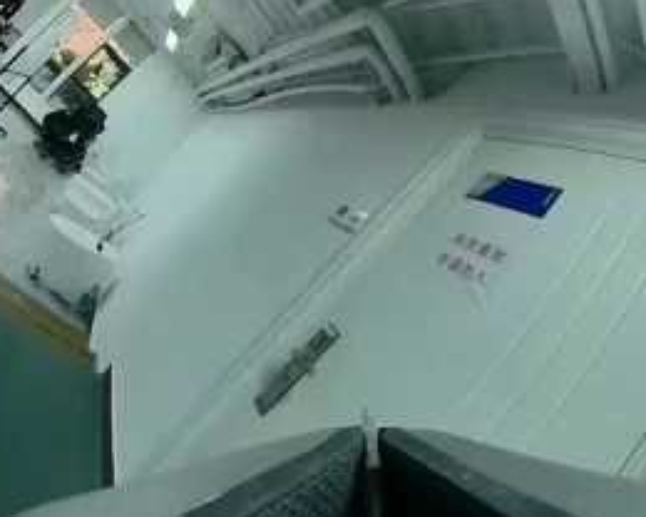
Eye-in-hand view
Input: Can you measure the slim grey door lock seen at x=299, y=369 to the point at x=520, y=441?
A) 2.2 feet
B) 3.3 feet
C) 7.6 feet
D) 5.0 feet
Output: A
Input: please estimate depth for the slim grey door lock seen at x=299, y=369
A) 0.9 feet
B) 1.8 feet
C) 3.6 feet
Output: C
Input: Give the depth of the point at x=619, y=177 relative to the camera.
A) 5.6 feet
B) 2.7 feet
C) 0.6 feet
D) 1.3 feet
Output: B
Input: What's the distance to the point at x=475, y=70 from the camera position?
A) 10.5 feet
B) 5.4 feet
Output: B
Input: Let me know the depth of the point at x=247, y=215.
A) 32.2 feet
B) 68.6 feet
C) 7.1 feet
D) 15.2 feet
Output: C
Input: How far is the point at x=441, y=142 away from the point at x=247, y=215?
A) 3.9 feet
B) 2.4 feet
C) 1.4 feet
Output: A
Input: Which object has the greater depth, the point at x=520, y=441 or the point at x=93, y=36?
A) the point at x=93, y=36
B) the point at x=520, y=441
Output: A
